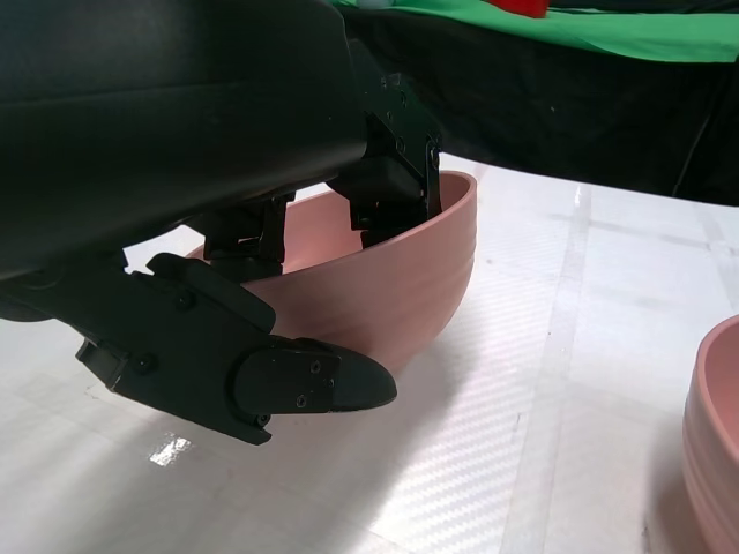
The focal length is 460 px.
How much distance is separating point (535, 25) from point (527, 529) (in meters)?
0.680

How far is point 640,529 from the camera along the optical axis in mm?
147

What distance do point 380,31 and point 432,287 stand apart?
698 mm

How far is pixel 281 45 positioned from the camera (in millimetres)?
73

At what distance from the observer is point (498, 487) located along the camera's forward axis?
15.9 cm

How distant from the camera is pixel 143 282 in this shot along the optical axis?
80 millimetres

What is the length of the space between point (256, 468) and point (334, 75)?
0.446 ft

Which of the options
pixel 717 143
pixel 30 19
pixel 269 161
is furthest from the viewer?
pixel 717 143

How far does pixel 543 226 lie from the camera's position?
33.9 cm

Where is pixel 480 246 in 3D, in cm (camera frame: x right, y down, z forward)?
(7.1, -2.1, 31.0)

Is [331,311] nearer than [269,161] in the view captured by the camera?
No

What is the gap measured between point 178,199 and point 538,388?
0.582ft

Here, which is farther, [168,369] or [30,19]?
[168,369]

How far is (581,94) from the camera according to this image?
65.3cm

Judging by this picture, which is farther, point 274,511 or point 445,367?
point 445,367

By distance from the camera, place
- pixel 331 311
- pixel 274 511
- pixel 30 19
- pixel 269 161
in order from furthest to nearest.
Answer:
pixel 274 511, pixel 331 311, pixel 269 161, pixel 30 19

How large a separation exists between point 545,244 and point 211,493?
0.839 feet

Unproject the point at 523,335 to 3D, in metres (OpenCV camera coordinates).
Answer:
(0.075, 0.029, 0.230)

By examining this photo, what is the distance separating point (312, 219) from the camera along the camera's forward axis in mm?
227

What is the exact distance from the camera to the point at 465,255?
15.0 centimetres

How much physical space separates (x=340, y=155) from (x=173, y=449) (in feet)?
0.448

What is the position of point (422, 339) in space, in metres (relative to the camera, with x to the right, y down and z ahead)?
(0.015, 0.020, 0.146)

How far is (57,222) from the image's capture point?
0.190 feet
